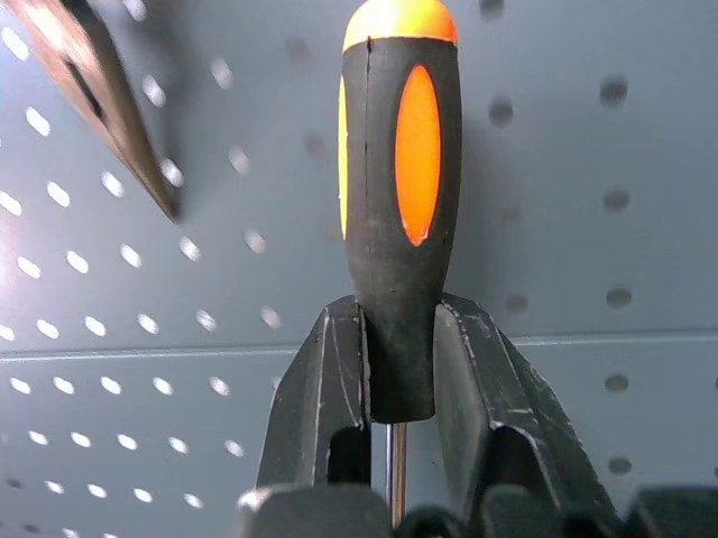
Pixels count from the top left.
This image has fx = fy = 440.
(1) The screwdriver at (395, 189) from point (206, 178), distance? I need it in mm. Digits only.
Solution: 70
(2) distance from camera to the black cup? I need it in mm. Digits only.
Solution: no black cup visible
